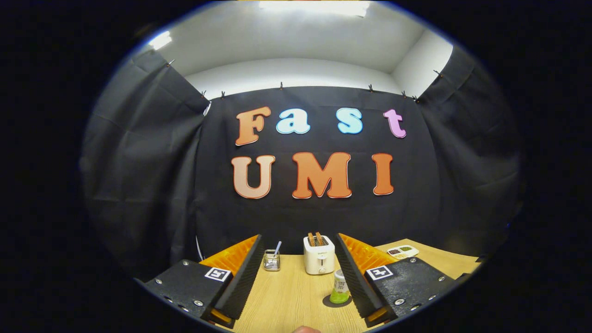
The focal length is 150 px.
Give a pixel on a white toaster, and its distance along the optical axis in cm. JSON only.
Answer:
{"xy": [319, 254], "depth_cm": 48.1}

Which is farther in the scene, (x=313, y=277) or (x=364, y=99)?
(x=364, y=99)

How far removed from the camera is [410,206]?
81.8 centimetres

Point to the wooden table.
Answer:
[286,296]

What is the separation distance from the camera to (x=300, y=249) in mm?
782

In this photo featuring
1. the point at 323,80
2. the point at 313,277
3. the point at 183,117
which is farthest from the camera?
the point at 323,80

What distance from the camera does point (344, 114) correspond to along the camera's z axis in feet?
3.30

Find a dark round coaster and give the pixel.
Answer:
(335, 302)

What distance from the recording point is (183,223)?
679mm

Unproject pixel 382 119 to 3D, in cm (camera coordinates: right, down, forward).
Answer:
(65.1, -47.7, 99.5)

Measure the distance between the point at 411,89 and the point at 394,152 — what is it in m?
1.72

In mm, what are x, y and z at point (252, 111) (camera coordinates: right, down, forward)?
(-365, -543, 1054)

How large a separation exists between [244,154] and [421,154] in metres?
1.32

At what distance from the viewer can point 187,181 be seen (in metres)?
0.79

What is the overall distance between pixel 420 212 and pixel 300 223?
87.5cm

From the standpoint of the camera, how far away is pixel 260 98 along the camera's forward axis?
1106 millimetres

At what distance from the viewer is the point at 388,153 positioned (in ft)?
3.00

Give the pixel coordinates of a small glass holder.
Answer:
[272,260]

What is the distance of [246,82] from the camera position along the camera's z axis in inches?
60.02

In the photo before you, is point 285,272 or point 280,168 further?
point 280,168

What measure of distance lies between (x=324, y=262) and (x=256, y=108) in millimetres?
1219
